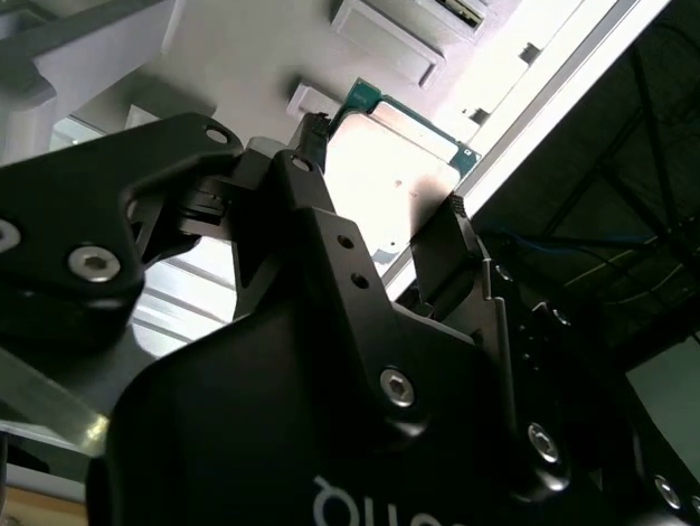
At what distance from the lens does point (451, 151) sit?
0.14 metres

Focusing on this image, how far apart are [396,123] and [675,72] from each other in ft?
3.99

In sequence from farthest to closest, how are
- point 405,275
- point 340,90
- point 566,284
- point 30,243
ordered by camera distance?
point 566,284 → point 405,275 → point 340,90 → point 30,243

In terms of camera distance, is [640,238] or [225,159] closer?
[225,159]

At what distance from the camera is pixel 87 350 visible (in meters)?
0.06

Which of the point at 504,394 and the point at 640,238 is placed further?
the point at 640,238

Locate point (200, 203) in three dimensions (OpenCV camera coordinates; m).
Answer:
(-0.035, -0.014, 0.104)

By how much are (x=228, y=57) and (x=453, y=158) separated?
14.9cm

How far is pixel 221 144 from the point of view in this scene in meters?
0.10

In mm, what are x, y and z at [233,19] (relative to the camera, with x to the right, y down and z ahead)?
(-58, -121, 218)

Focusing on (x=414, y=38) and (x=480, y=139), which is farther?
(x=480, y=139)

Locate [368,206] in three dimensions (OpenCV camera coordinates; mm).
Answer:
(6, -19, 151)

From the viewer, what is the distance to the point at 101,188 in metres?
0.07

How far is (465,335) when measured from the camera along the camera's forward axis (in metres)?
0.10

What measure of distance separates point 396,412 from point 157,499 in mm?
32

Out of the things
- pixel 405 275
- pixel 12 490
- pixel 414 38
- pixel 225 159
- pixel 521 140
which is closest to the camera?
pixel 225 159

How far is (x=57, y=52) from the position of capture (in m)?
0.13

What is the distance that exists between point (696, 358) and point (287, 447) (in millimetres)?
1310

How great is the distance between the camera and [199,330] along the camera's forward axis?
0.38 metres

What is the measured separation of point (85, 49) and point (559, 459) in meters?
0.17

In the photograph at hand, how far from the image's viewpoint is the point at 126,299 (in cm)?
6.2

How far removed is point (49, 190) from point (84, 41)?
3.89 inches

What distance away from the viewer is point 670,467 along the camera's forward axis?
0.09 m
